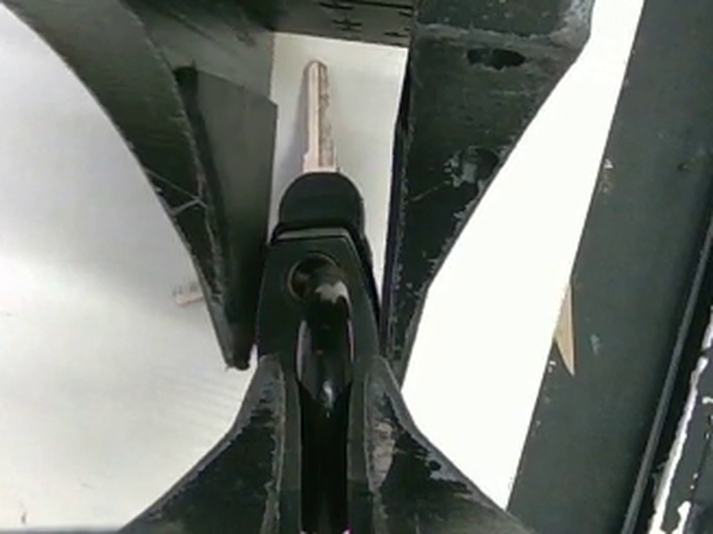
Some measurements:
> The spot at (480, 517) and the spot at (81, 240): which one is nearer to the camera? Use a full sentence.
In the comparison between the spot at (480, 517) and the spot at (81, 240), the closer to the camera is the spot at (480, 517).
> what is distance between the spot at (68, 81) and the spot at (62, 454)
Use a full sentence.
Taking depth into account, the spot at (68, 81) and the spot at (62, 454) are 4.6 in apart.
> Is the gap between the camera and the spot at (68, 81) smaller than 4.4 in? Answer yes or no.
No.
